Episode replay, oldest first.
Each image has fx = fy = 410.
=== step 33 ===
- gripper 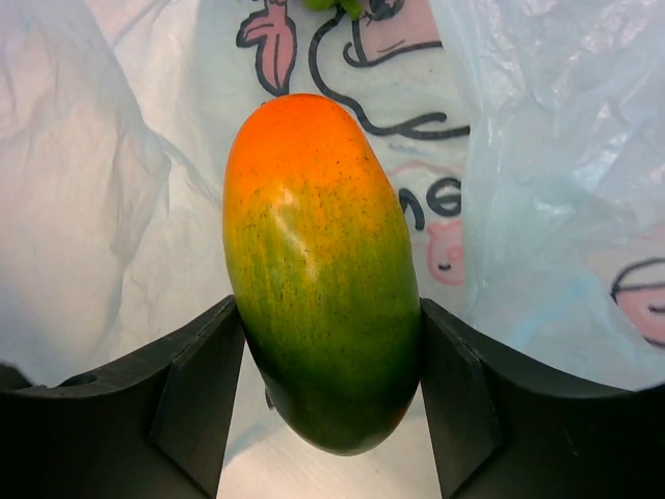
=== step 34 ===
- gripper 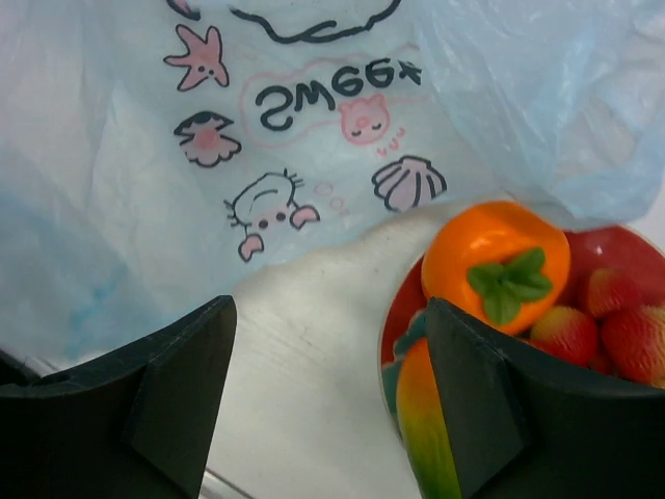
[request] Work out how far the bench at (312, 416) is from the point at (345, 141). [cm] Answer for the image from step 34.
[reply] 20.3
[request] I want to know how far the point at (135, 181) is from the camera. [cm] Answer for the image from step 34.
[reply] 30.8
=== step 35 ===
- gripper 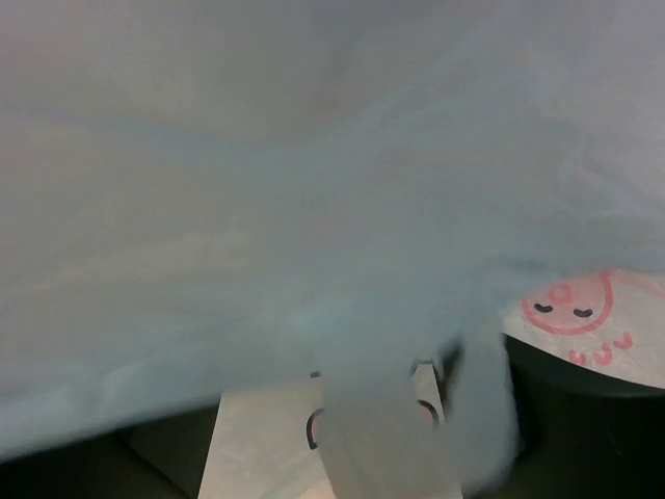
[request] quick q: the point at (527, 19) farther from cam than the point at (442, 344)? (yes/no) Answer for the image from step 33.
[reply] Yes.
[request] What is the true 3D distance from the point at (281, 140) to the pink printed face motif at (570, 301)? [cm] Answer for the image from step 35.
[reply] 15.2
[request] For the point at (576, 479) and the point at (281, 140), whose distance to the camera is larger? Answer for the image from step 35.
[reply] point at (281, 140)
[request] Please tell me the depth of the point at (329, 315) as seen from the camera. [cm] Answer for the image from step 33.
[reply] 10.9
